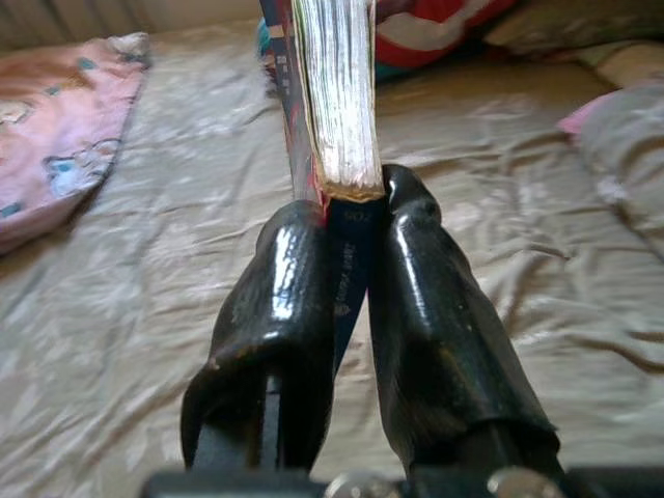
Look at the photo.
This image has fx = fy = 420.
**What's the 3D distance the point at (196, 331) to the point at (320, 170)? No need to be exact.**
48 centimetres

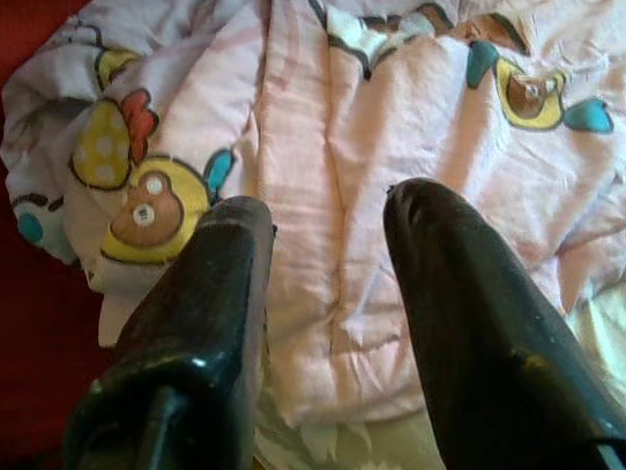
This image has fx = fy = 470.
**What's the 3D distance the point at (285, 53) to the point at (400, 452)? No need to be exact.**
30 centimetres

